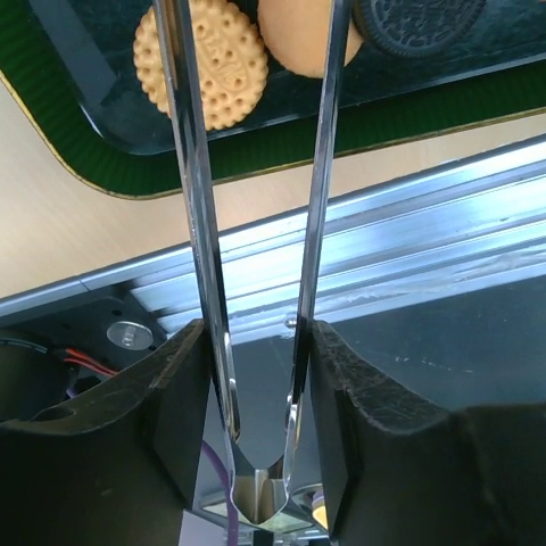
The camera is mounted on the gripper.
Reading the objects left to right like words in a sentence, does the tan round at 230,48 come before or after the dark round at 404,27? before
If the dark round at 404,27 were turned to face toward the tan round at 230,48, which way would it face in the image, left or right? left
